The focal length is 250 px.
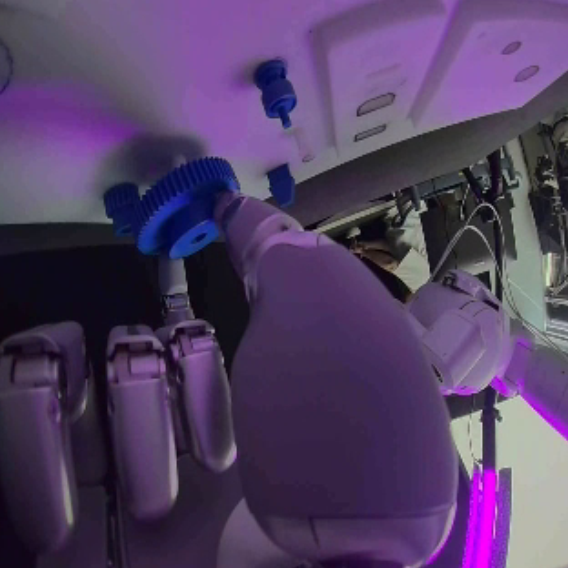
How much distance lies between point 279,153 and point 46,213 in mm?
158

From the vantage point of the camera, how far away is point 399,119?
0.156 m

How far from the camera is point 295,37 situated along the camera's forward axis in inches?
3.05

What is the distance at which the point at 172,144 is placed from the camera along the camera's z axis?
0.111 meters

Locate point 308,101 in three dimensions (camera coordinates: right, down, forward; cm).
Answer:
(1.6, -7.9, 12.1)

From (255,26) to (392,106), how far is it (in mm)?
103

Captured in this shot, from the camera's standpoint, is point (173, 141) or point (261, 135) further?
point (261, 135)

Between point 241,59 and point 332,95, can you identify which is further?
point 332,95

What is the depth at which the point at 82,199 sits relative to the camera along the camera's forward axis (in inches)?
4.27

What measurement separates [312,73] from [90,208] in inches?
5.63

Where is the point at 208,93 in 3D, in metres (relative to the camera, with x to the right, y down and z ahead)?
(-0.029, -0.066, 0.090)

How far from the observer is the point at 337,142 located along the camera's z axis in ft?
0.553

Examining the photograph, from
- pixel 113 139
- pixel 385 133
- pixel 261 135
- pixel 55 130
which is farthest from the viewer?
pixel 385 133

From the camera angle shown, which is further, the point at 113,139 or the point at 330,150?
the point at 330,150

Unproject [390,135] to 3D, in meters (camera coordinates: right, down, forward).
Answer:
(0.090, -0.097, 0.184)

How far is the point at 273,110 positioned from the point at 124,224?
9.7cm

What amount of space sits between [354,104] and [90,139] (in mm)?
131

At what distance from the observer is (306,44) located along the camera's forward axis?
82mm

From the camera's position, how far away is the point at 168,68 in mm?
68

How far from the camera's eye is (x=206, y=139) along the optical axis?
0.397 ft

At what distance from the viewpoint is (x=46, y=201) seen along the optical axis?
0.088 meters

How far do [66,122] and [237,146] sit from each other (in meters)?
0.098

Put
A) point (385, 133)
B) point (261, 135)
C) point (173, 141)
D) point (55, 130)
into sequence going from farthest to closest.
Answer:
point (385, 133) → point (261, 135) → point (173, 141) → point (55, 130)
